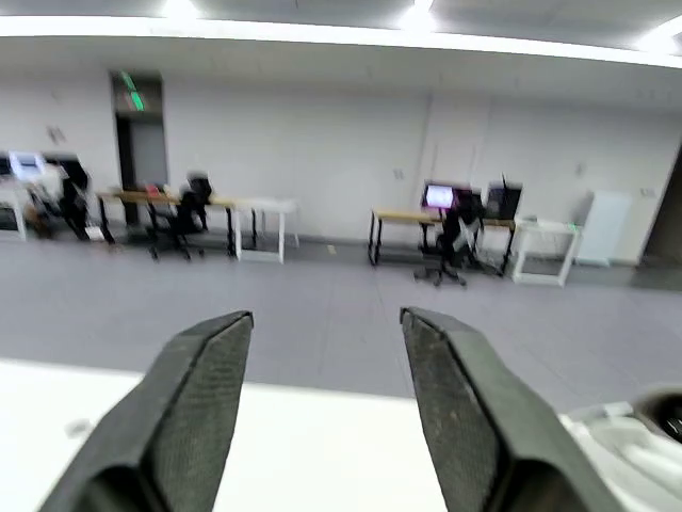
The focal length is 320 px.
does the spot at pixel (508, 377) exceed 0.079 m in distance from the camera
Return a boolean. false
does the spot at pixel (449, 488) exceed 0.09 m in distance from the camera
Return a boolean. false
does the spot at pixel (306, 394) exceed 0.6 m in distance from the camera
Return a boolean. false
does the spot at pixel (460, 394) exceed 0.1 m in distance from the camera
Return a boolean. false
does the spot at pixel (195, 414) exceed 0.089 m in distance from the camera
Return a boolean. false
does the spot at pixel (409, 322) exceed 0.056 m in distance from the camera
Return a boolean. true
